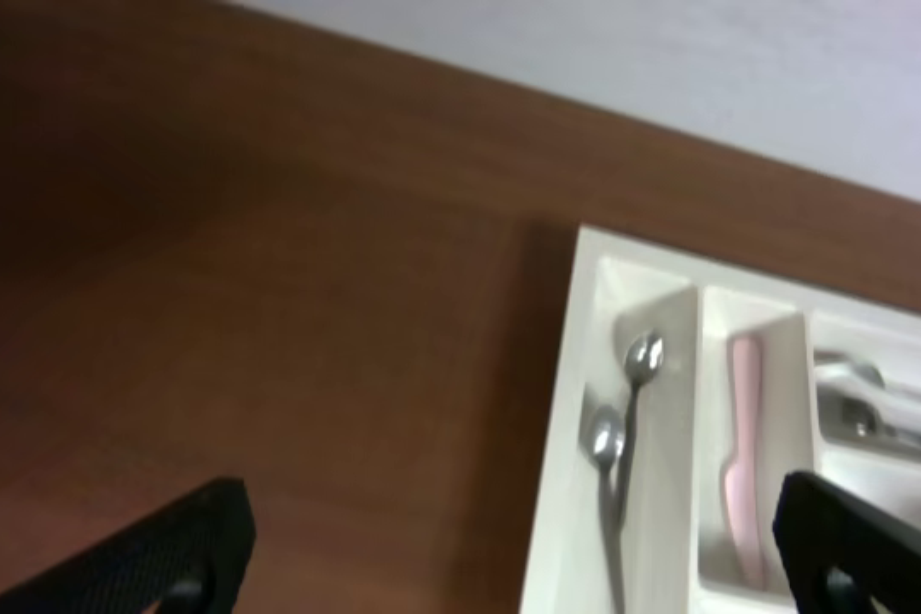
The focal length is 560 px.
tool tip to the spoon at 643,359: 31.3 cm
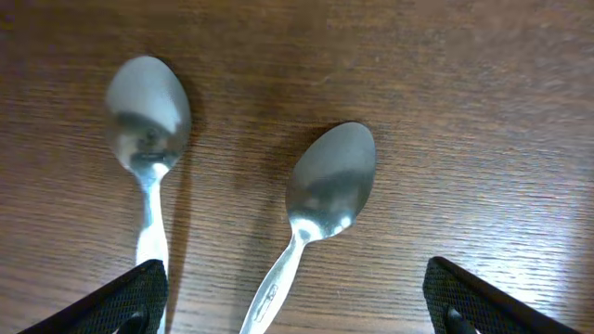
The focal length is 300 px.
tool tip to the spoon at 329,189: 3.0 cm
